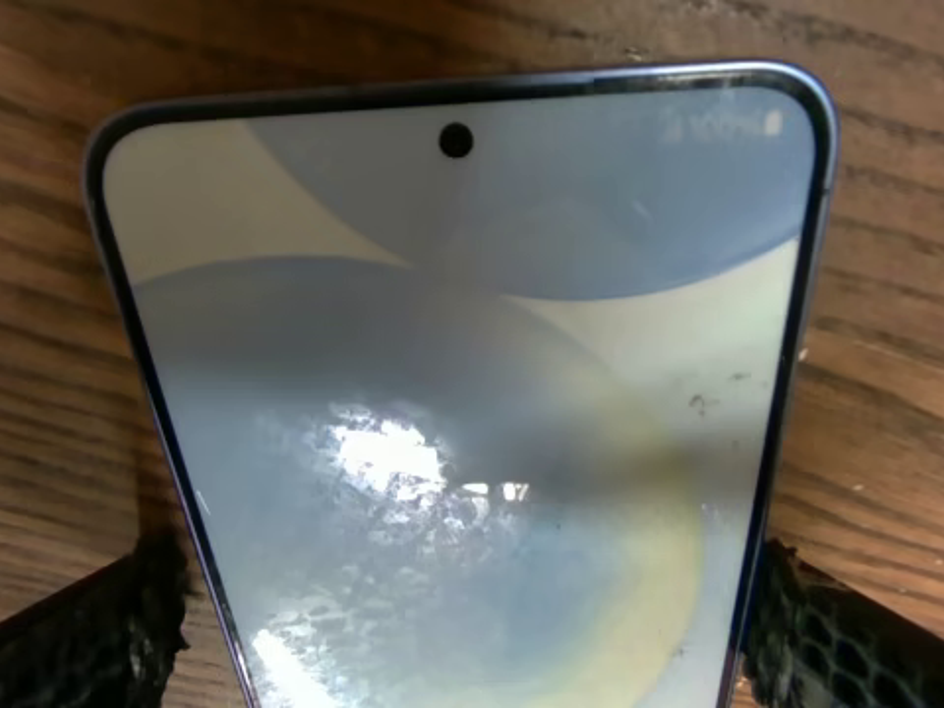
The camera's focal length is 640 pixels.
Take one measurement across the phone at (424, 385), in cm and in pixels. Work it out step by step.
Physical size ≈ 8.2 cm
Opposite edges: (146, 385), (787, 385)
Apparent size = 787 − 146 = 641 px
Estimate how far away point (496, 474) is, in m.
0.09
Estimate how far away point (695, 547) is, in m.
0.09
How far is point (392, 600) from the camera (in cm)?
9.4
